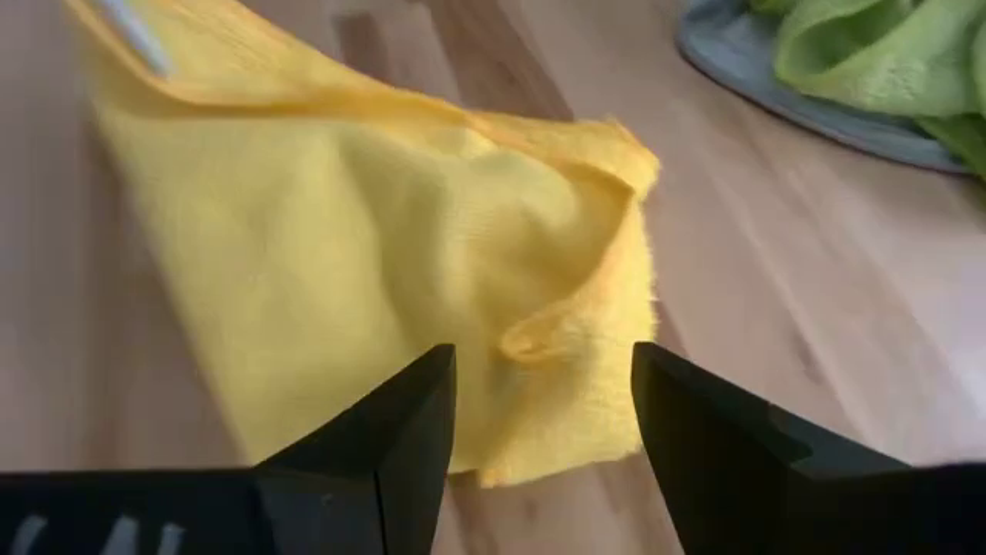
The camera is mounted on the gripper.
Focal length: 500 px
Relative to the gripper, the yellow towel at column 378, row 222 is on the left.
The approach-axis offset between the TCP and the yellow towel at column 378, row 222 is 6.8 cm.
